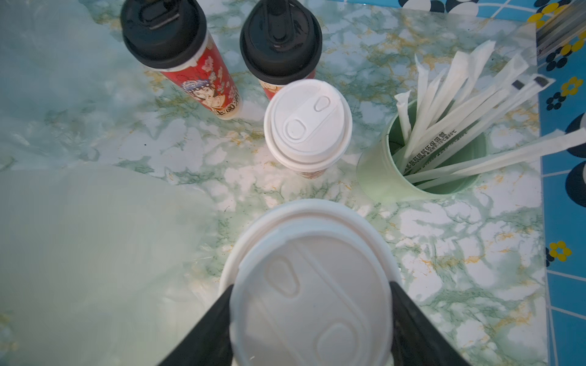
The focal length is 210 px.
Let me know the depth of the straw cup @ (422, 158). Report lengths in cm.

~27.7 cm

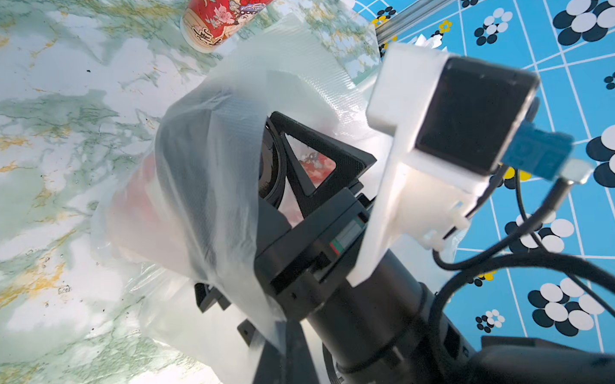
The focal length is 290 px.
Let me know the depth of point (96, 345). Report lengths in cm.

~26.3 cm

